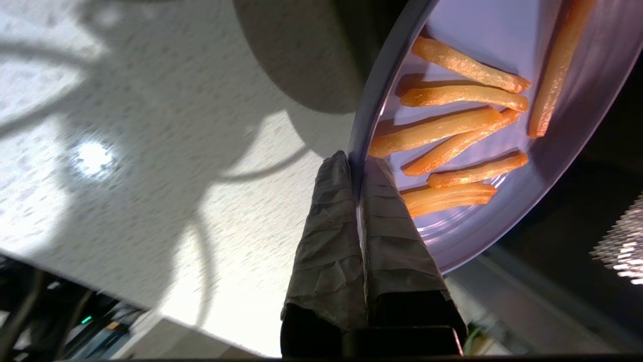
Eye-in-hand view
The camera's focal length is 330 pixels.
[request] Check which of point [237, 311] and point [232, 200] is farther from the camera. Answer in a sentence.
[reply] Of point [237, 311] and point [232, 200], the camera is farther from point [237, 311].
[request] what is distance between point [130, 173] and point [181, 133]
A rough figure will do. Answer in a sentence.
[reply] The 3D distance between point [130, 173] and point [181, 133] comes to 35 millimeters.
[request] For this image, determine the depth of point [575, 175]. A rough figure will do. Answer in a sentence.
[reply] The distance from the camera to point [575, 175] comes out to 252 millimeters.
